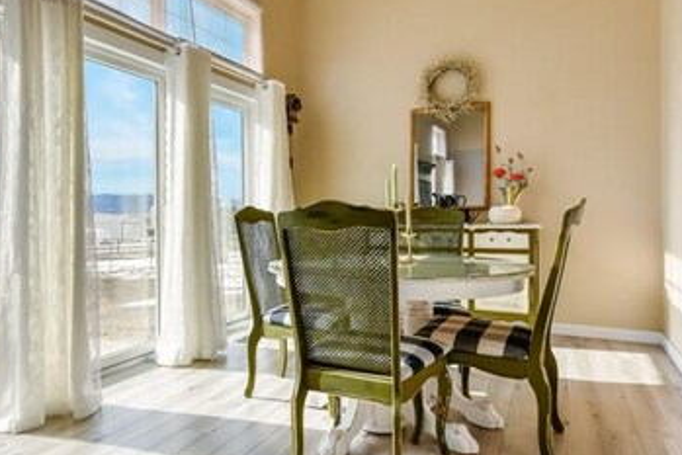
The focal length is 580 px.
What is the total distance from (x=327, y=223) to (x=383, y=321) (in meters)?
0.37

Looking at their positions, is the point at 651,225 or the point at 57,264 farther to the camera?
the point at 651,225

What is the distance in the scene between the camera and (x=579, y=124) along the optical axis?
4.74 metres

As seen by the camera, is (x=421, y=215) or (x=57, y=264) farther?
(x=421, y=215)

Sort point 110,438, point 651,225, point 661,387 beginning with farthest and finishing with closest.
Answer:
point 651,225 > point 661,387 > point 110,438

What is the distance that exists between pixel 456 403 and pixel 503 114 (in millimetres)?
2781

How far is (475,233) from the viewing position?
4.66 meters

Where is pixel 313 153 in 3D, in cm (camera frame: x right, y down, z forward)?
(-28, -70, 546)

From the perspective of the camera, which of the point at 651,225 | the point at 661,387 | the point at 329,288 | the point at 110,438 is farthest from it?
the point at 651,225

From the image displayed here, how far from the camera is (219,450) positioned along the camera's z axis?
94.6 inches

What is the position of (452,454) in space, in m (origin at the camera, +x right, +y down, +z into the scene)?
(0.43, 0.91, 2.47)

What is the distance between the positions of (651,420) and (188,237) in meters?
2.60

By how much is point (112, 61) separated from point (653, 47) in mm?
3847

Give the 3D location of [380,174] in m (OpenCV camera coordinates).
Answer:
(0.32, -0.48, 5.26)

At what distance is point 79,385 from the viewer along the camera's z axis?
2652 millimetres

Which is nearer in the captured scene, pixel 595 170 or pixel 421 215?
pixel 421 215

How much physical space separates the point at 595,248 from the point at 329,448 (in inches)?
126

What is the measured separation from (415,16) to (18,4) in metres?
3.49

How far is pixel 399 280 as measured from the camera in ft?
6.69

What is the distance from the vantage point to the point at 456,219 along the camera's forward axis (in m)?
3.56

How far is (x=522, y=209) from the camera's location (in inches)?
192

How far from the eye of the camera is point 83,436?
2.46 meters

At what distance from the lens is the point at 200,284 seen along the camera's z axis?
368 cm
